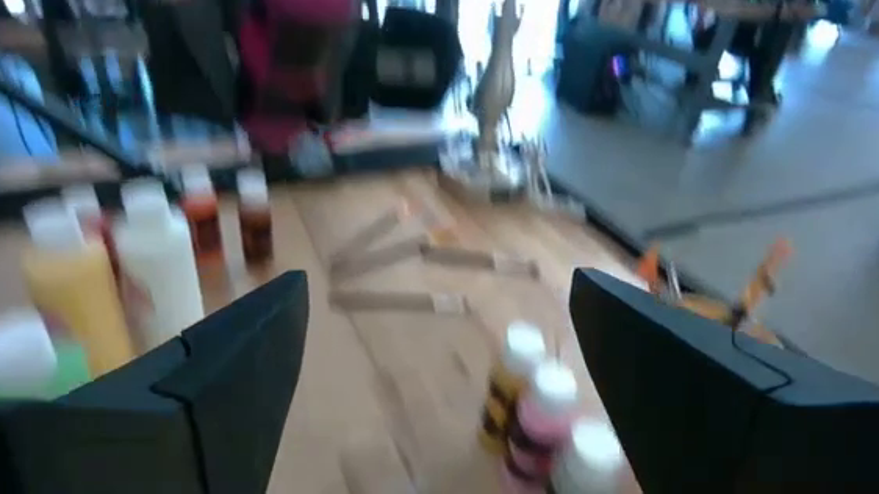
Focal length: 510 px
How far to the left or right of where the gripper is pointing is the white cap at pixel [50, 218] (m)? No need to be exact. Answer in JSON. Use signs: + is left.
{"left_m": 0.24}
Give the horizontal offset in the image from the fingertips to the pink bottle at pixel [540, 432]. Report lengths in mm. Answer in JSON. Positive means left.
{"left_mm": -73}
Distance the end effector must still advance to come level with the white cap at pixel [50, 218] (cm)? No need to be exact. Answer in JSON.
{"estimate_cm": 20}
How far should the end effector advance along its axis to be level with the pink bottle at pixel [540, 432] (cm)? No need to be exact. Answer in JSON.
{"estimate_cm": 15}
